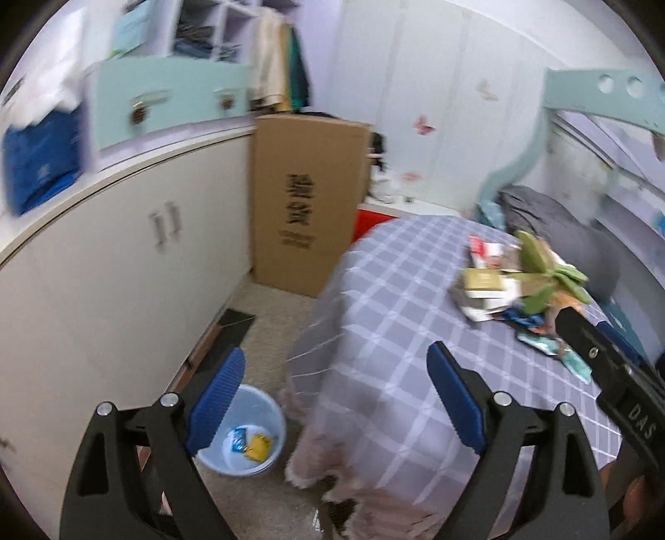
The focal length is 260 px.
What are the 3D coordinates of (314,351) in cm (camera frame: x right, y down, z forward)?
(-3.0, 11.3, 38.2)

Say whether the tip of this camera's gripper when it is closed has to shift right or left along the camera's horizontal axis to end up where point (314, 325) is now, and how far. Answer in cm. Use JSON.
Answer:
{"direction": "left", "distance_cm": 3.0}

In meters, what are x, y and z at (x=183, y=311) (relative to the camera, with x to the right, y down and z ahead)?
(-0.517, 0.115, 0.758)

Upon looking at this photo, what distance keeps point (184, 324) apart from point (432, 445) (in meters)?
0.875

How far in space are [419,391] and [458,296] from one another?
14.0 cm

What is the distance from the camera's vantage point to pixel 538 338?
227mm

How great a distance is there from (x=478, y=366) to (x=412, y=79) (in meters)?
1.607

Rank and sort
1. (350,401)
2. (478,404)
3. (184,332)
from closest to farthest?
(478,404) < (350,401) < (184,332)

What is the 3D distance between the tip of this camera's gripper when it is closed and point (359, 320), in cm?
10.9

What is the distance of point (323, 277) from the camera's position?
121.1 centimetres

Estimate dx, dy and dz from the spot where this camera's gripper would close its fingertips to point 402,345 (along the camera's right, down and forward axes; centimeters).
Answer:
(6.1, 2.6, 8.9)

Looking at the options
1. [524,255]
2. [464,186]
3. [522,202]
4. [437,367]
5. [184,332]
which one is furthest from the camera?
[464,186]

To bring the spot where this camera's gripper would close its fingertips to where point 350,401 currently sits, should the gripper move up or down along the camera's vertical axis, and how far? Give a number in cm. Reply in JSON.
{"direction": "down", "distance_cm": 6.9}

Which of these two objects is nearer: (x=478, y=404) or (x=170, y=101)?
(x=478, y=404)

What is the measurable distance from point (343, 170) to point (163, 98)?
689 millimetres

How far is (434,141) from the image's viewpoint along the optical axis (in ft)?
4.400

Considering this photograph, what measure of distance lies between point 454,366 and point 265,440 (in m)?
0.778

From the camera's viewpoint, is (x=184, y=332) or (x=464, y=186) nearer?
(x=184, y=332)

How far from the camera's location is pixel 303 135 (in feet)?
2.740

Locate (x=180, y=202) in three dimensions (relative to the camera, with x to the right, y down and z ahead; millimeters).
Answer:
(-446, -219, 619)

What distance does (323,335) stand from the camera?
1.134ft

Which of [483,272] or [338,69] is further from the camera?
[338,69]

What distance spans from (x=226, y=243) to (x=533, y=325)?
1.015m

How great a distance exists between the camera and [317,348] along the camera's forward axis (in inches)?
14.62

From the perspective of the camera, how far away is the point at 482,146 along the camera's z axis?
4.167 ft

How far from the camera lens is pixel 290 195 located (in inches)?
39.21

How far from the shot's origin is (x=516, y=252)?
0.294m
